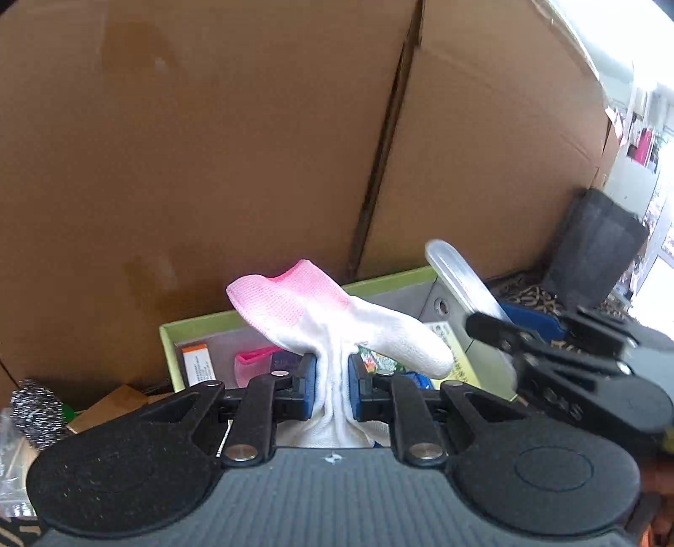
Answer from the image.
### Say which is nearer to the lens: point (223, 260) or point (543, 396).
point (543, 396)

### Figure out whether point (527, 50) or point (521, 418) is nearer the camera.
point (521, 418)

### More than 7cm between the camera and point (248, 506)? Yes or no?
no

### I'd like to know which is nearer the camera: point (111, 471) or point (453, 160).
point (111, 471)

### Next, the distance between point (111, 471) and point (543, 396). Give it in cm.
16.9cm

